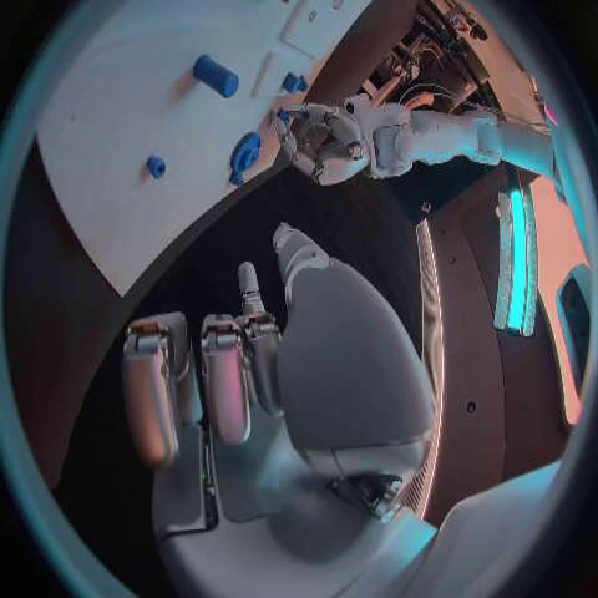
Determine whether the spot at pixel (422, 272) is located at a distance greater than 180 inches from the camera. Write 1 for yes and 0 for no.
0

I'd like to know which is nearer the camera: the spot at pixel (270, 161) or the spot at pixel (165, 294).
spot at pixel (165, 294)

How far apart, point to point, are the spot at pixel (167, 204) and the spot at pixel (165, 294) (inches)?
5.7

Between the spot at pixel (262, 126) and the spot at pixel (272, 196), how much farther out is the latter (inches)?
9.5

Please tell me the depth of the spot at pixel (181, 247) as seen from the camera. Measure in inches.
10.2

